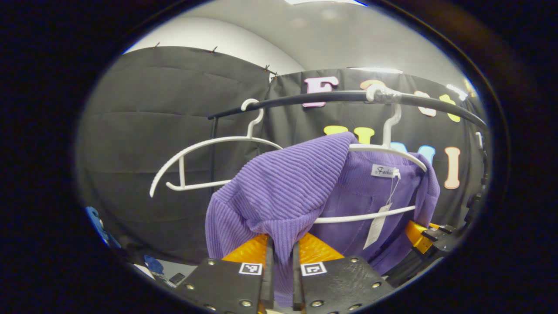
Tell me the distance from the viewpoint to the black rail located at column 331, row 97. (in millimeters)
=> 196
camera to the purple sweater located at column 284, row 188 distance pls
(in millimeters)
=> 114
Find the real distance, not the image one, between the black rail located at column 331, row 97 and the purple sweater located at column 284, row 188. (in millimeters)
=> 184
